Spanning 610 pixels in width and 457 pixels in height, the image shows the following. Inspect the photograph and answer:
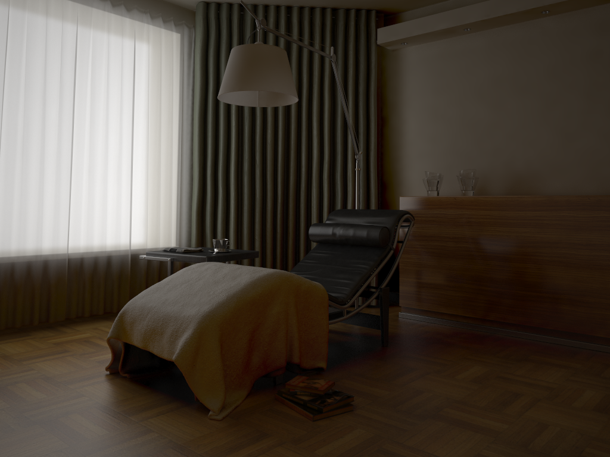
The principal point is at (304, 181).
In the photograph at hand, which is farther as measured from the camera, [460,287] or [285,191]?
[285,191]

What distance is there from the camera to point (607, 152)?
135 inches

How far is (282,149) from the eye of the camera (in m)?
4.31

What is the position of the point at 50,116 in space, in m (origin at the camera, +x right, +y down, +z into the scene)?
(-1.69, -0.43, 3.50)

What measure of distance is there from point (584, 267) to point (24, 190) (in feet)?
11.3

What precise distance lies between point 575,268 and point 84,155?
3.26 meters

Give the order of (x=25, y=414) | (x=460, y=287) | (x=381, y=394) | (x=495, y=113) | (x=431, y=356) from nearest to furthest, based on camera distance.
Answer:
(x=25, y=414)
(x=381, y=394)
(x=431, y=356)
(x=460, y=287)
(x=495, y=113)

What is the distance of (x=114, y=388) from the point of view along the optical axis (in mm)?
2333

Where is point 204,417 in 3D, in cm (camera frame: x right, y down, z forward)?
(-39, 91, 203)

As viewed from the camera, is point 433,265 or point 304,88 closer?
point 433,265

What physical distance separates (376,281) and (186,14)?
8.95ft

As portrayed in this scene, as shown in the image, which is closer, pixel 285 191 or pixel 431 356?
pixel 431 356

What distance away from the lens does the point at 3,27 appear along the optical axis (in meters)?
3.27

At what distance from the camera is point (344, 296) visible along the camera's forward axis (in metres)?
2.88

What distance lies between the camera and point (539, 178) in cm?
369

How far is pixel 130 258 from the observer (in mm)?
3930

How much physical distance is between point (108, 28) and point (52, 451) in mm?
2938

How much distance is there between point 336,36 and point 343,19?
144mm

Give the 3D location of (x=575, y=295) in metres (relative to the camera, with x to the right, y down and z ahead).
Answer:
(1.60, 0.68, 3.11)

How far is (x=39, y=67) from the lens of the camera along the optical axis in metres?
3.45

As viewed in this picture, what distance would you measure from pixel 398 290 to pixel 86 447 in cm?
305

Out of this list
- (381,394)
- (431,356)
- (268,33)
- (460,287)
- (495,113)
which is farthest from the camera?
(268,33)

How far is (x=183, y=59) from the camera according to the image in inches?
169
